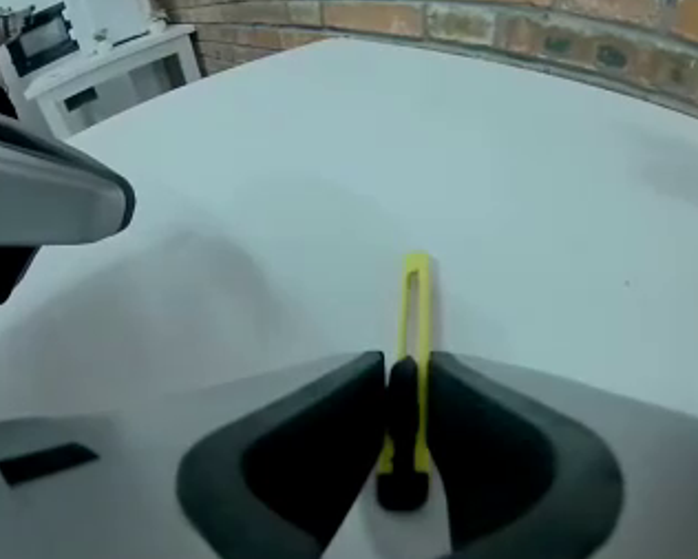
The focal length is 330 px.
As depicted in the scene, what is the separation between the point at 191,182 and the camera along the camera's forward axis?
9.14 inches

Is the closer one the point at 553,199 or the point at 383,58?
the point at 553,199

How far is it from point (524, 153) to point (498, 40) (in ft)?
0.75

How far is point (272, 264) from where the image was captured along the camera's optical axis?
6.70 inches

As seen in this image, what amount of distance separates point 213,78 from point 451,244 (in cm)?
43.2

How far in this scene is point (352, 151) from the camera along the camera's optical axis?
22.6cm

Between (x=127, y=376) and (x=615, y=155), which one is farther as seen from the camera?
(x=615, y=155)

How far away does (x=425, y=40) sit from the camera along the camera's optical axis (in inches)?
14.72

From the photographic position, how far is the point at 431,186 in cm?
18.7

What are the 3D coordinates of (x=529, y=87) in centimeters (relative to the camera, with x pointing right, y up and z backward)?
(17.8, 18.9, -26.2)

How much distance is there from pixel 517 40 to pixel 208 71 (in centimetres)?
114.3

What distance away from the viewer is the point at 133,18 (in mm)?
858

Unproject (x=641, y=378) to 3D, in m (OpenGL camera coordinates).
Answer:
(0.107, -0.045, -0.098)

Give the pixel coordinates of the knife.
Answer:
(411,310)

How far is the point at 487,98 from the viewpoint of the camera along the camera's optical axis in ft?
0.84

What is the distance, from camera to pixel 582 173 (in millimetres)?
172

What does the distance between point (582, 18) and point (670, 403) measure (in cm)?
35.5

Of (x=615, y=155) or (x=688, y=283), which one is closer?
(x=688, y=283)
